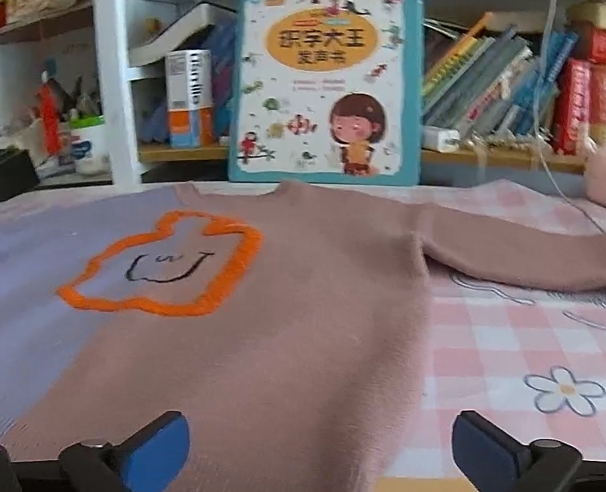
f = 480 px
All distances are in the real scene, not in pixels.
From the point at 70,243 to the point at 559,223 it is 18.5 inches.
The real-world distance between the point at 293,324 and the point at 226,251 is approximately 4.7 inches.
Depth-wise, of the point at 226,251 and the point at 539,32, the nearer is the point at 226,251.
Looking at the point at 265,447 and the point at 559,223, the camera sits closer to the point at 265,447.
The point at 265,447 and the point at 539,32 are 27.7 inches apart.
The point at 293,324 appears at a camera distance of 10.4 inches.
